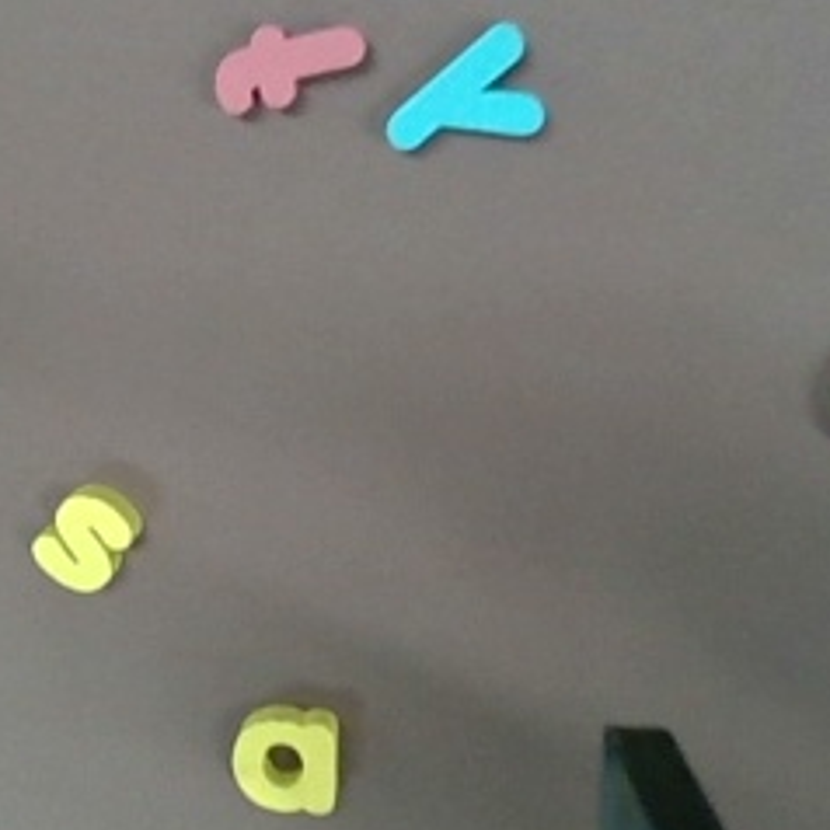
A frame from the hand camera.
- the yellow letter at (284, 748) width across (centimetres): 2.5
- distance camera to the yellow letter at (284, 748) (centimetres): 33.2
